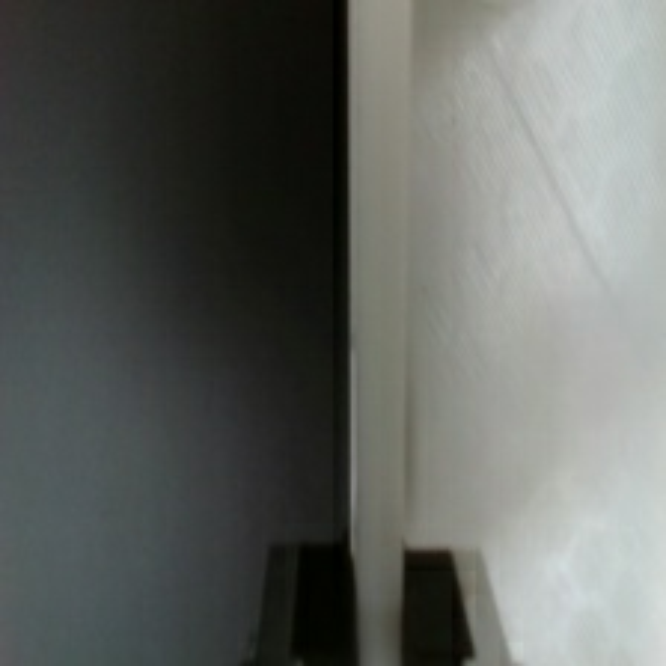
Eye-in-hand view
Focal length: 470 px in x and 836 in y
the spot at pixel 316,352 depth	0.10 m.
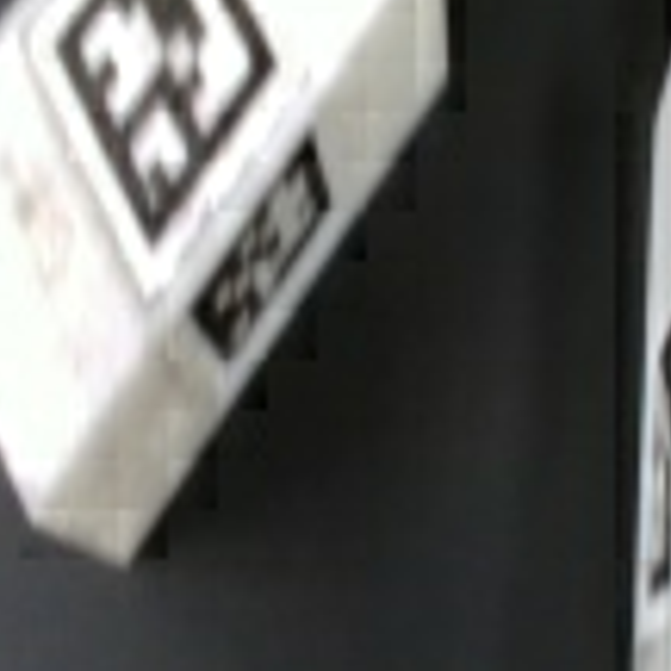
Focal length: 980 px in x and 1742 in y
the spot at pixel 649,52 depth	0.15 m.
